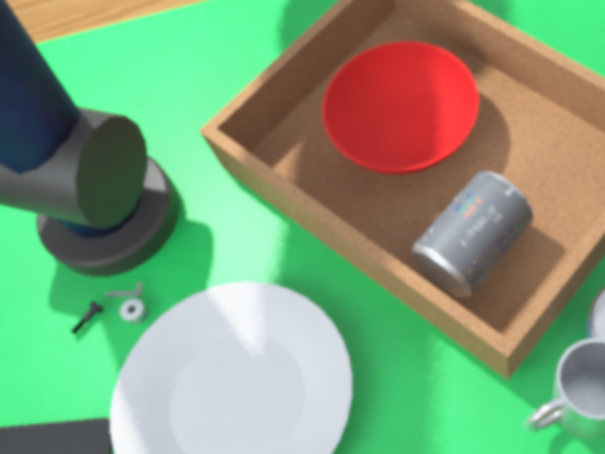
Of the pair pixel (580,265) and pixel (443,41), the one farther out is pixel (443,41).
The photo places the mug at (592,388) at a depth of 70 centimeters.
Pixel (446,271) appears at a camera distance of 73 centimeters.
Pixel (399,227) is at a depth of 83 centimeters.
The scene depth at pixel (5,288) is 91 centimeters.
The camera sees pixel (53,441) at a depth of 81 centimeters.
In this image, the depth of pixel (316,310) is roughly 79 centimeters.
The distance from the mug at (592,388) to pixel (399,227) is 26 centimeters.
